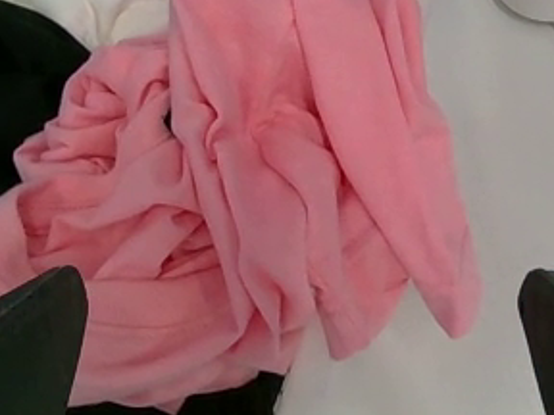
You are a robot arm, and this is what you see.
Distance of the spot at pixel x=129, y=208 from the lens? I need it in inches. 9.7
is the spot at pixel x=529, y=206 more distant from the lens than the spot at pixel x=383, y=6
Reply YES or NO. YES.
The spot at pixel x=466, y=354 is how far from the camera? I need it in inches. 14.4
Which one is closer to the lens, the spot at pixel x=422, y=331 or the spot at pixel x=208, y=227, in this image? spot at pixel x=208, y=227
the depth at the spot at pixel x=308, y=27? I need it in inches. 10.6
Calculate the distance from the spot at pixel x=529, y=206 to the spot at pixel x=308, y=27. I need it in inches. 6.8
